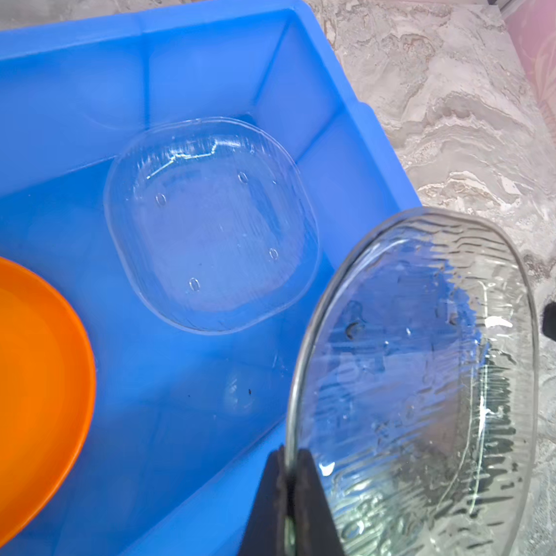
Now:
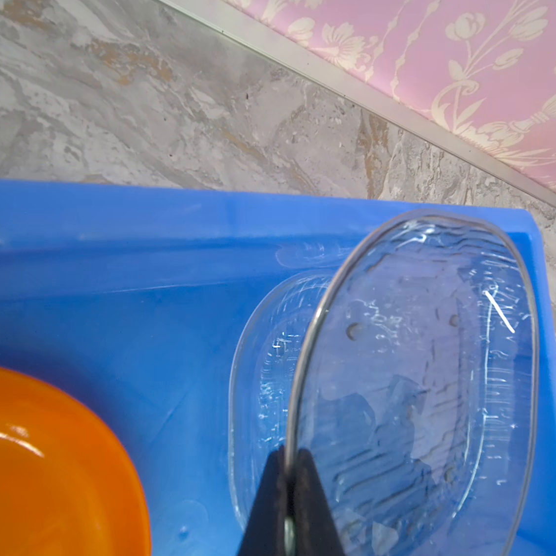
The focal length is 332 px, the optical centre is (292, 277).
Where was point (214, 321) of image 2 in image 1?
[94, 194]
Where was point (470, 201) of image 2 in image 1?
[331, 31]
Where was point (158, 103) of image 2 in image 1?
out of view
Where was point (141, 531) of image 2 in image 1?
[70, 320]
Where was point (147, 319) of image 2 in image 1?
[39, 206]
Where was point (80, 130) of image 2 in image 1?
out of view
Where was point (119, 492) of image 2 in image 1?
[45, 301]
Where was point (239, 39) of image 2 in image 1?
out of view
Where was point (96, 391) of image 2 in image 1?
[19, 259]
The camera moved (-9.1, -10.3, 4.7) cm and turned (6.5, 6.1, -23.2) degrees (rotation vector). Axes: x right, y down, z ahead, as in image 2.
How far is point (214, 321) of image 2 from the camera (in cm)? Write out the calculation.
In image 1: (94, 194)
Lens distortion: small, but non-square pixels can throw off triangulation
Estimated depth ≈ 17.1 cm
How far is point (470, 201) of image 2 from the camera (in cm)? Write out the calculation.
In image 1: (331, 31)
Lens distortion: small, but non-square pixels can throw off triangulation
Estimated depth ≈ 33.3 cm
